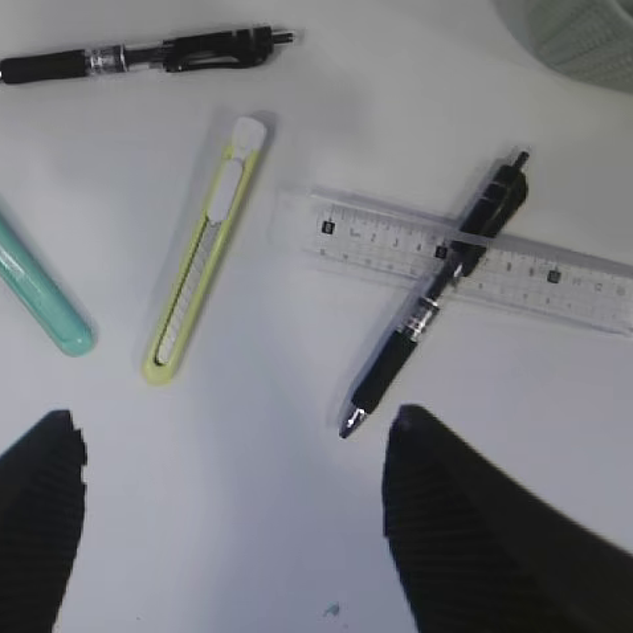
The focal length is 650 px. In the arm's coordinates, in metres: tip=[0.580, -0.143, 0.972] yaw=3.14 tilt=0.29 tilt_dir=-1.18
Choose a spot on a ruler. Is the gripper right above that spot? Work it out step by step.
Ruler: at (371, 239)
Where the gripper would land: (265, 283)
Error right in the picture ≈ 0.045 m
Error up in the picture ≈ 0.022 m
Picture right, in the arm's axes = (cos(yaw), sin(yaw)) = (cos(3.14), sin(3.14)) = (-1.000, 0.002)
Picture up, in the arm's axes = (-sin(yaw), cos(yaw)) = (-0.002, -1.000)
Move = error right × picture right + error up × picture up = 0.045 × (-1.000, 0.002) + 0.022 × (-0.002, -1.000) = (-0.045, -0.022) m
Target = tip + move = (0.580, -0.143) + (-0.045, -0.022) = (0.535, -0.165) m
Distance to move = √((-0.045)² + (-0.022)²) = 0.050 m
Lined up (within 0.02 m)? 0.050 ≥ 0.02, so no
